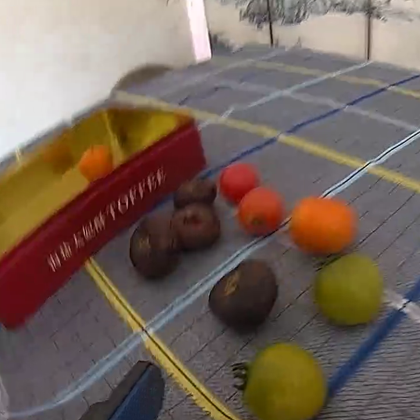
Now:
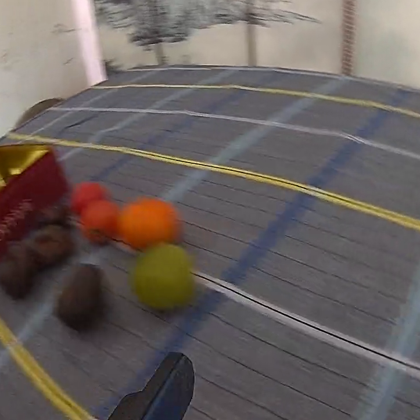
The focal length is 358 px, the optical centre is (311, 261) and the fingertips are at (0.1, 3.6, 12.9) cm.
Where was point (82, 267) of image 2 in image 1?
[251, 262]
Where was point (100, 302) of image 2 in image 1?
[273, 305]
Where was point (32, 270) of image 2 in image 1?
[173, 253]
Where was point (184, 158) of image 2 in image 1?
[339, 154]
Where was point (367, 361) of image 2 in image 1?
out of view
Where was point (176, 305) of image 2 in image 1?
[361, 321]
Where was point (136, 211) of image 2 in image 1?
[312, 209]
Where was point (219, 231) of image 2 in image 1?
[390, 242]
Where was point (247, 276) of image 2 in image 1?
out of view
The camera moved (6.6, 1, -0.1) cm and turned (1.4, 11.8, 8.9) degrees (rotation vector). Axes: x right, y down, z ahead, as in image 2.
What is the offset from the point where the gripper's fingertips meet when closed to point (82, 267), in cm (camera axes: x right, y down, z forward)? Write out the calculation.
In image 1: (251, 262)
Lens distortion: too large to triangulate
Depth by eye ~ 17.9 cm
Right of the camera ~ -13.4 cm
Down from the camera ~ 0.3 cm
Offset = (right, down, depth) - fingertips = (-13.4, 0.3, 17.9) - (0.1, 3.6, 12.9) = (-13.5, -3.3, 5.0) cm
Between the fingers? no
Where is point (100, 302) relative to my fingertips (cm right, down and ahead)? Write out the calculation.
In image 1: (273, 305)
Lens distortion: too large to triangulate
Depth by eye ~ 17.5 cm
Right of the camera ~ -11.8 cm
Down from the camera ~ 2.3 cm
Offset = (right, down, depth) - fingertips = (-11.8, 2.3, 17.5) - (0.1, 3.6, 12.9) = (-11.9, -1.3, 4.6) cm
Between the fingers? no
